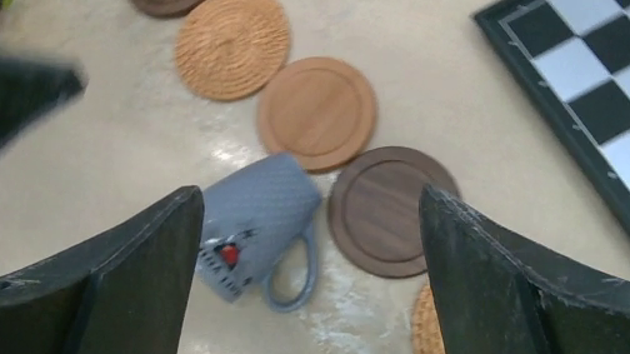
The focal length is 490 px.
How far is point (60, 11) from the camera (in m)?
0.450
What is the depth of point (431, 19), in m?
0.378
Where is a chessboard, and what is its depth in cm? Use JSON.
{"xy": [600, 39], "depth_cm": 32.7}
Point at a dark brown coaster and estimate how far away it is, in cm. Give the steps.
Position in the image: (373, 208)
Edge pixels: (361, 267), (414, 150)
Span in the image = sqrt((414 - 361)^2 + (267 - 150)^2) = 128 px
True span ≈ 8.8 cm
Depth = focal length * true span / span in the image = 490 * 8.8 / 128 = 33.7 cm
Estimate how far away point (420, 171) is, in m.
0.337
